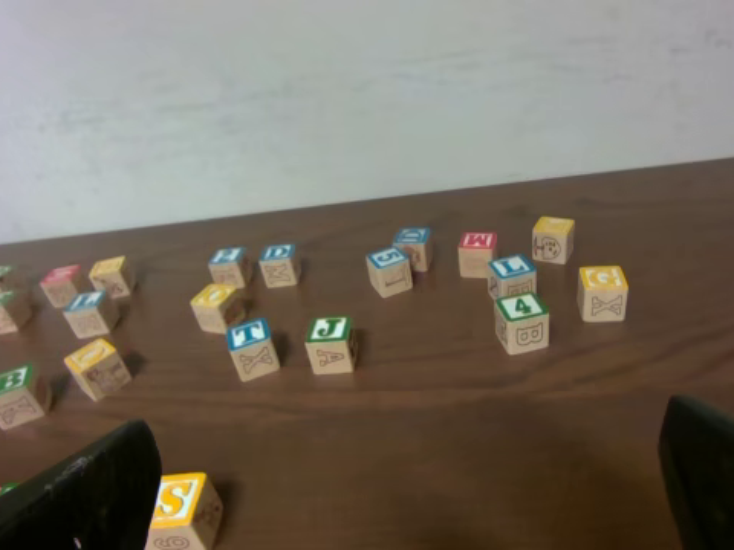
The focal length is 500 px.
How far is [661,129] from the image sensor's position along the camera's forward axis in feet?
1.82

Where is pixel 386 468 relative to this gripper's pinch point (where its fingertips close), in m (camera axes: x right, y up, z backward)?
(0.006, -0.078, -0.192)

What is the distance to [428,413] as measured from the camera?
316 millimetres

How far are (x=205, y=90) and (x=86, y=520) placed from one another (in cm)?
57.4

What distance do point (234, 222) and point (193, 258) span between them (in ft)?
0.29

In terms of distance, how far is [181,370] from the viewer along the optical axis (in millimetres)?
397

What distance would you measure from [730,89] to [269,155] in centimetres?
53.2

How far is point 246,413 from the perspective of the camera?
0.34m

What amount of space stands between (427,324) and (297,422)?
0.415 feet

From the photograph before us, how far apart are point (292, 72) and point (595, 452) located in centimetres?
48.1

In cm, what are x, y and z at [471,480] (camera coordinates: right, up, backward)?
(5.8, -11.3, -27.0)

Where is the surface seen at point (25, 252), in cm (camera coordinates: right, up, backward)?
(-44.1, 2.9, -66.2)

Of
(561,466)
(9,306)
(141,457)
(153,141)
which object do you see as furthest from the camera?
(153,141)

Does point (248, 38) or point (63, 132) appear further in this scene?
point (63, 132)

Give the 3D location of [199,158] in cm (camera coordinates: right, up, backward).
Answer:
(-20.3, 14.3, -61.7)

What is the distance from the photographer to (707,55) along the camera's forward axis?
51.0 cm

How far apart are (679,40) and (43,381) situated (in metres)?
0.68

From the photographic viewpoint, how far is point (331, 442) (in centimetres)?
31.1

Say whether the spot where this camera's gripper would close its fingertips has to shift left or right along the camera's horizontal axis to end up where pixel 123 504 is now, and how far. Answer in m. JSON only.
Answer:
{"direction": "left", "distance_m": 0.046}

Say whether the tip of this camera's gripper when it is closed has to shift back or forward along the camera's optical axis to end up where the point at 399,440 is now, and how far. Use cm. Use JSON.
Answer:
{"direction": "forward", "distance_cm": 20.7}

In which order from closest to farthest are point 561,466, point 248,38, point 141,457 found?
point 141,457
point 561,466
point 248,38

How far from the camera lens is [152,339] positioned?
439 mm

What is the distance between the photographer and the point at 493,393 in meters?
0.32

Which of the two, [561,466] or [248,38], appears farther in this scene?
[248,38]

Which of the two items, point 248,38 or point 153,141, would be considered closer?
point 248,38

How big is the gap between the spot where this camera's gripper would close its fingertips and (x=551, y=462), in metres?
0.21

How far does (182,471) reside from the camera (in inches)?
12.29
